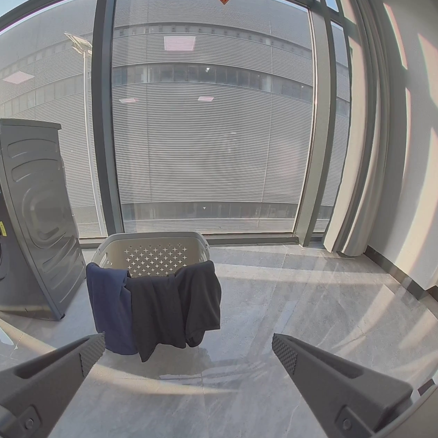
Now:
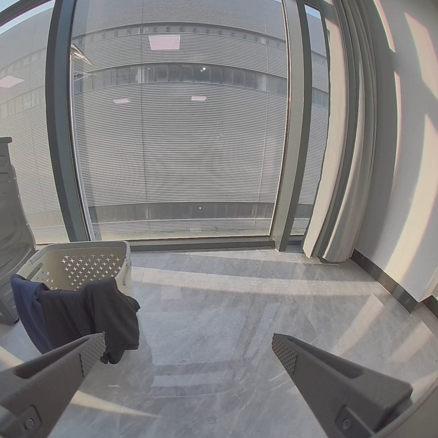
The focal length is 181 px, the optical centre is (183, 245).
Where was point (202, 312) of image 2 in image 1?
[252, 299]
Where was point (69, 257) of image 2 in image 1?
[133, 247]
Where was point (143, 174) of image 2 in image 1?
[184, 171]
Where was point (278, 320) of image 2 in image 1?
[315, 304]
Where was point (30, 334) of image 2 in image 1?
[100, 326]
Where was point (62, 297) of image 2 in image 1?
[154, 282]
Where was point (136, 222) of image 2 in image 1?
[173, 218]
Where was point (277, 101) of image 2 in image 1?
[304, 111]
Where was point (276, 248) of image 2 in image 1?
[300, 244]
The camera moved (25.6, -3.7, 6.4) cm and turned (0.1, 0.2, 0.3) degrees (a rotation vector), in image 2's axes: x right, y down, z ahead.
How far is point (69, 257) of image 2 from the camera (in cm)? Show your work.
Same point in image 1: (133, 247)
Lens distortion: too large to triangulate
Estimated depth ≈ 66.1 cm
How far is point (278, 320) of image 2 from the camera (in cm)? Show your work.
Same point in image 1: (315, 304)
Lens distortion: too large to triangulate
Estimated depth ≈ 72.8 cm
